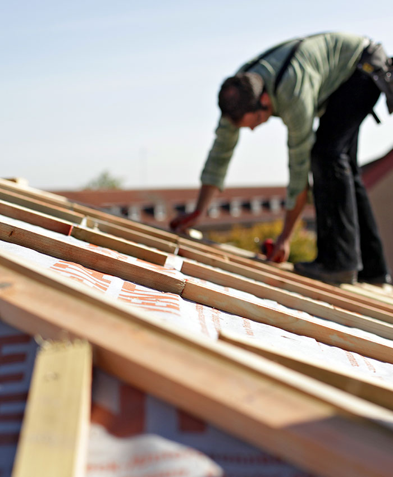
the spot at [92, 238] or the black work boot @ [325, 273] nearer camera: The spot at [92, 238]
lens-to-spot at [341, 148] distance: 325 centimetres
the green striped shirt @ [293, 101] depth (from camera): 314 centimetres
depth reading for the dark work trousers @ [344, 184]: 324 centimetres
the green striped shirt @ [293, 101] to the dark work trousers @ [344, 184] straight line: 44 centimetres
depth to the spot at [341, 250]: 325 centimetres
